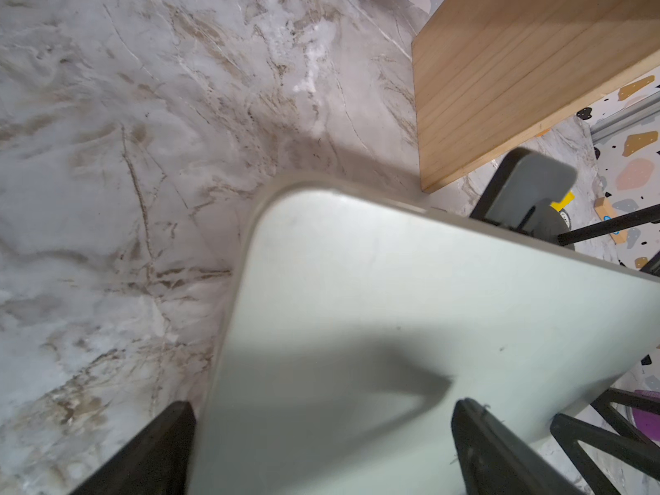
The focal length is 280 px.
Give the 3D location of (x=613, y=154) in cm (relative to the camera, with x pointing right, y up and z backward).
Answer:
(60.8, 18.7, -60.8)

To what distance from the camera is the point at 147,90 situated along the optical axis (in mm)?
206

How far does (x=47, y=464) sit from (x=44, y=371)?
45 millimetres

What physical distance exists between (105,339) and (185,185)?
0.348ft

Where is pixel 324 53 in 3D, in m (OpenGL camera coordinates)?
(-0.006, 0.188, -0.294)

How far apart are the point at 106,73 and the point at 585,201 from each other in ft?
2.317

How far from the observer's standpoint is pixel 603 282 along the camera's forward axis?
108 millimetres

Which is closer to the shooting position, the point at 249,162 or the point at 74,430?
the point at 74,430

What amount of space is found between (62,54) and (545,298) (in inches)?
11.83

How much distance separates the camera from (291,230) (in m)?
0.053

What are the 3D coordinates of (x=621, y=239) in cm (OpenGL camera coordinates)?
(60.2, 1.6, -57.8)

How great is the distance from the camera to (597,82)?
0.595 feet

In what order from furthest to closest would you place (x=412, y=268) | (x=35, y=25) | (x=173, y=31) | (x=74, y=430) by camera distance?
(x=173, y=31)
(x=35, y=25)
(x=74, y=430)
(x=412, y=268)

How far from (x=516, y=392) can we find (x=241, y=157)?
23.0cm

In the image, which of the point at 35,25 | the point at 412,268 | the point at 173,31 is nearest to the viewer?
the point at 412,268

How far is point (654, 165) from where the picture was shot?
554mm

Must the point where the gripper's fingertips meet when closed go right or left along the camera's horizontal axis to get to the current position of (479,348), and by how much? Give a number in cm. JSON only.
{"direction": "right", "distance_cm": 5.4}

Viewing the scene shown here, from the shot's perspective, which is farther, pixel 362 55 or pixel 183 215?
pixel 362 55

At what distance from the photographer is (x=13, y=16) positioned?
180 millimetres

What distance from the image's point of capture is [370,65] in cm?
32.3

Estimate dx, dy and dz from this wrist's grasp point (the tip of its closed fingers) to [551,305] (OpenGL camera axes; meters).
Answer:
(0.082, 0.034, -0.009)

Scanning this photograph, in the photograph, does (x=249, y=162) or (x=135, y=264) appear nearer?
(x=135, y=264)

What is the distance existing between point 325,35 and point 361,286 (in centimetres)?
31.9

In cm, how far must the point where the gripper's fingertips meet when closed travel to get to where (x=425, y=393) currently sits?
3.6

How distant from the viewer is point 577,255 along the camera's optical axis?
0.321ft

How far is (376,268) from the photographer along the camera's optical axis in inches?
2.56

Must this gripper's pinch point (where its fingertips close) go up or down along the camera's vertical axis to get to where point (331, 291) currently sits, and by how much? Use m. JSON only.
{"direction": "up", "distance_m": 0.044}
